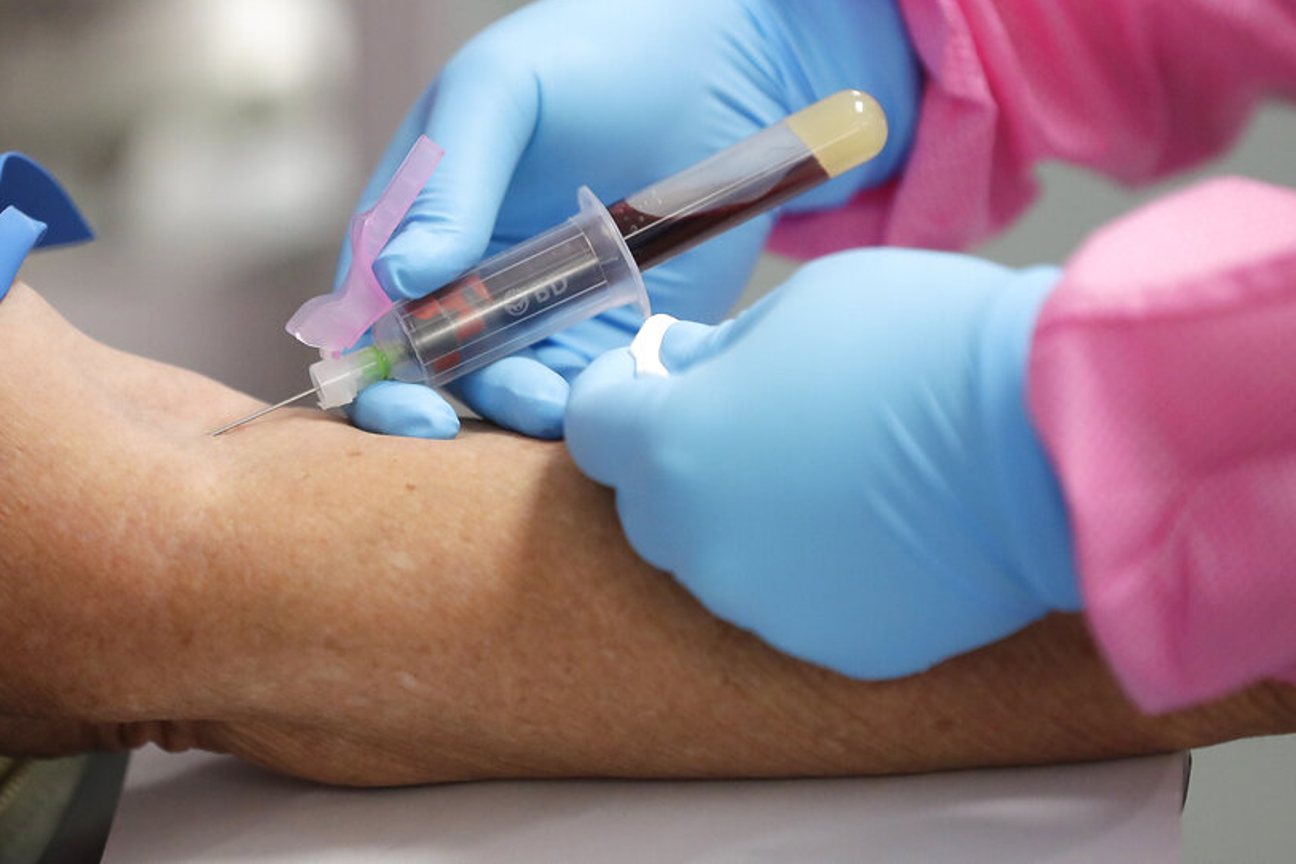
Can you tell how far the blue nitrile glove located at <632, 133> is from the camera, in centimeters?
37.5 centimeters.

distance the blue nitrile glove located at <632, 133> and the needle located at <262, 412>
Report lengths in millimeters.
98 millimeters.

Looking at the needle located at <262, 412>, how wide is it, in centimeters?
0.1 centimeters.

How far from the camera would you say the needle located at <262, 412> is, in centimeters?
33.9 centimeters.

